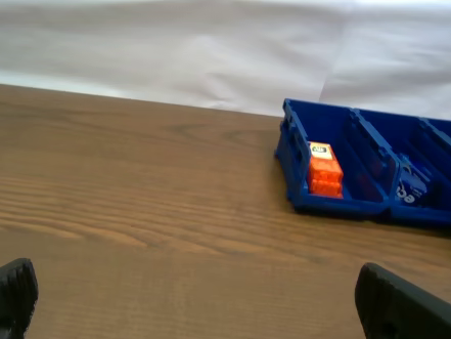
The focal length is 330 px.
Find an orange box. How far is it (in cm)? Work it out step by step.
Pixel: (324, 170)
Edges: (309, 168), (342, 170)
Apparent span = √((342 - 309)² + (170 - 168)²) = 33 px
Physical span ≈ 3.8 cm
Depth = focal length × physical span / apparent span = 330 × 3.8 / 33 = 38.0 cm
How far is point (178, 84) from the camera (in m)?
0.606
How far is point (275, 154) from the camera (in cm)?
50.0
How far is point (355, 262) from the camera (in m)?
0.332
